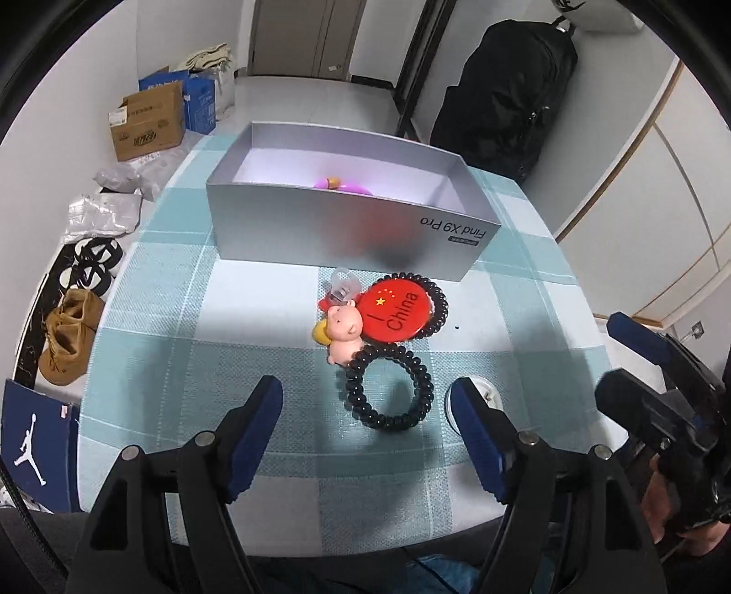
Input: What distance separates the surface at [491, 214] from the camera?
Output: The depth is 6.7 inches.
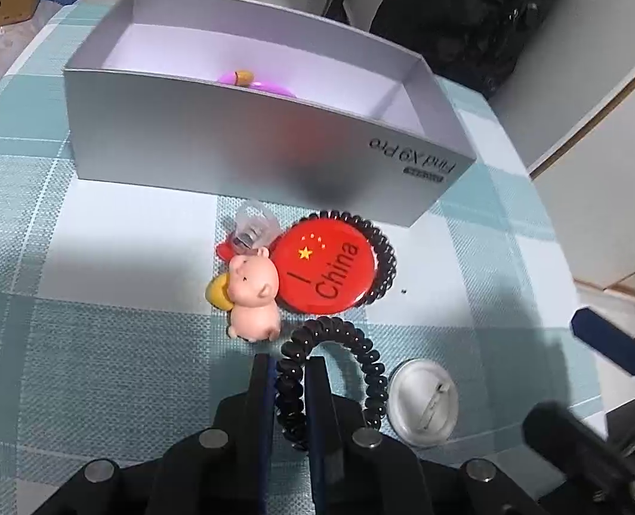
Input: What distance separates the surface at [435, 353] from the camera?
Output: The depth is 6.8 inches.
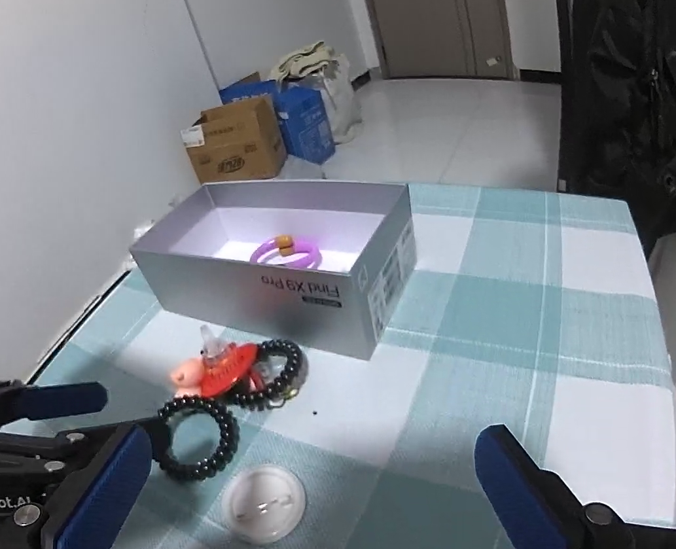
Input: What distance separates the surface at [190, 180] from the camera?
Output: The depth is 49.7 inches.
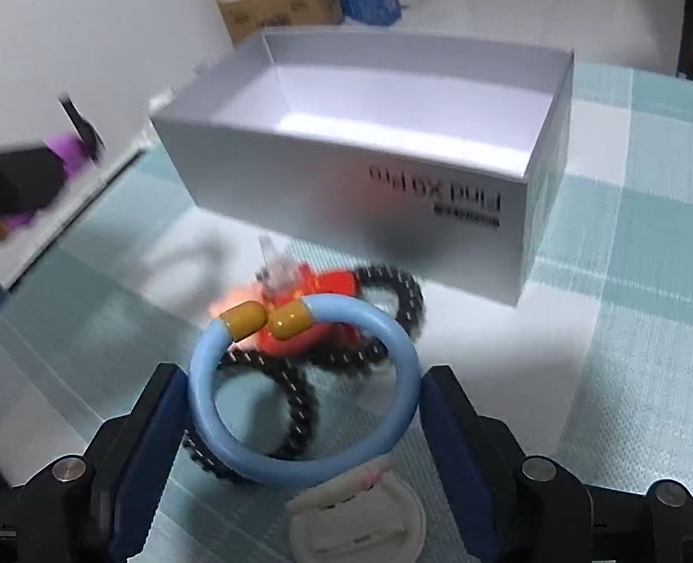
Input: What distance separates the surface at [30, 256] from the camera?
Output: The depth is 34.4 inches.
